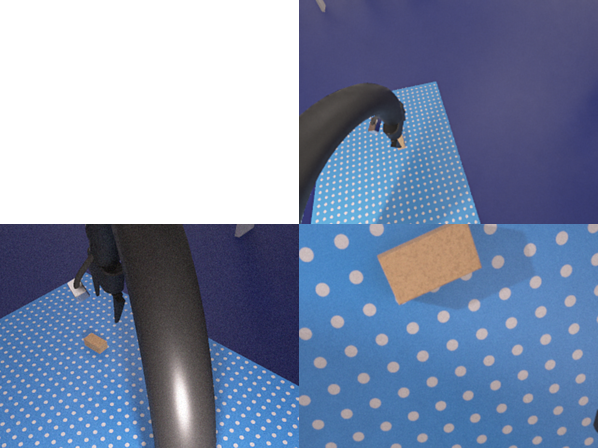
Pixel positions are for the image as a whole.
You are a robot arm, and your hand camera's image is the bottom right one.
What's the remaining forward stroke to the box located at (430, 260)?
11.0 cm.
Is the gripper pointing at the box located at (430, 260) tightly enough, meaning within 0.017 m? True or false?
False.
